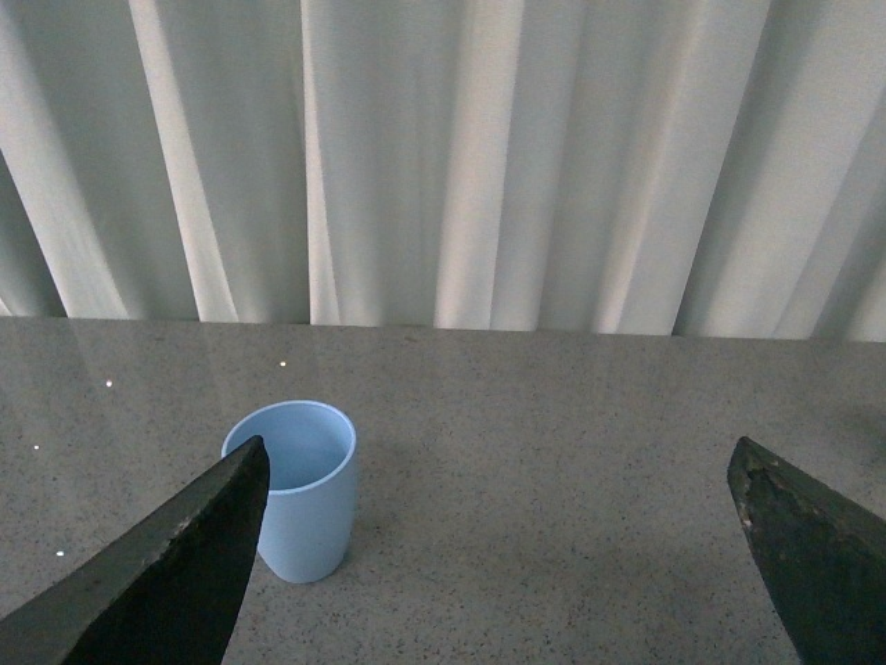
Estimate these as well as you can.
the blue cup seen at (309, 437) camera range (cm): 37.2
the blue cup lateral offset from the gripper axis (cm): 9.8 left
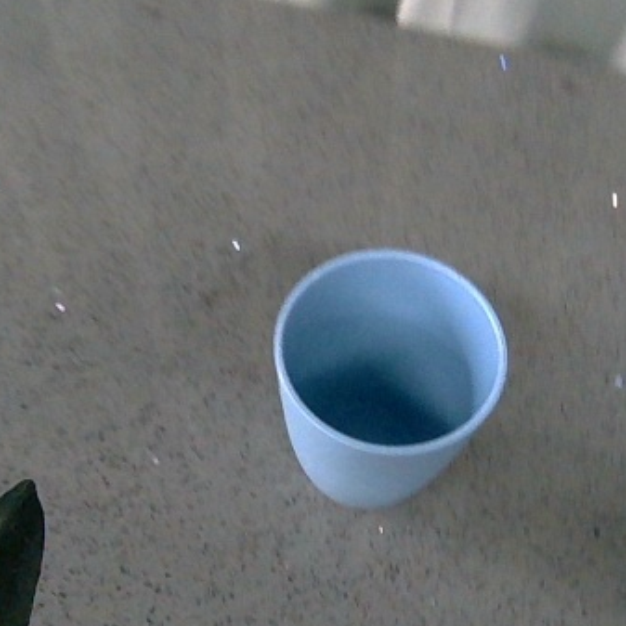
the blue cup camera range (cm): 31.1
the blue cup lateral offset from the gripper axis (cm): 4.0 right
